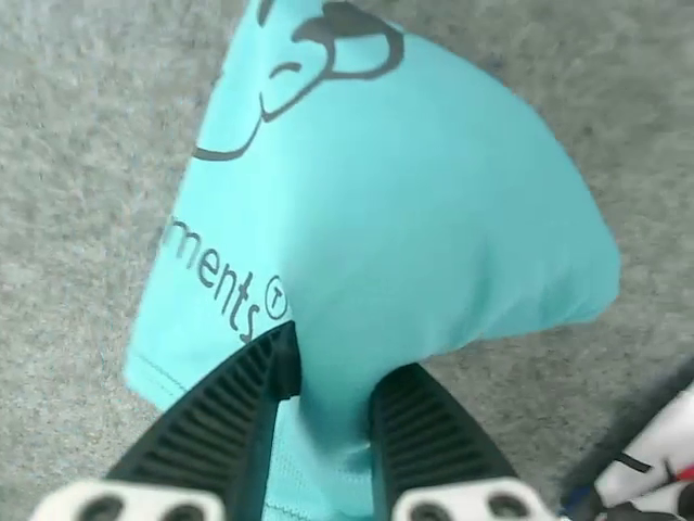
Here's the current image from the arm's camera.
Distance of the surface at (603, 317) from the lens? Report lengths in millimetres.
Estimated at 232 mm.

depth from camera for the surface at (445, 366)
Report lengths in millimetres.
It's 240 mm away.

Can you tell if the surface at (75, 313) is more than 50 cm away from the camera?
no

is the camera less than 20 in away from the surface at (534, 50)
yes

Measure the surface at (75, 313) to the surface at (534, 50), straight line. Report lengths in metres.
It's about 0.236 m.

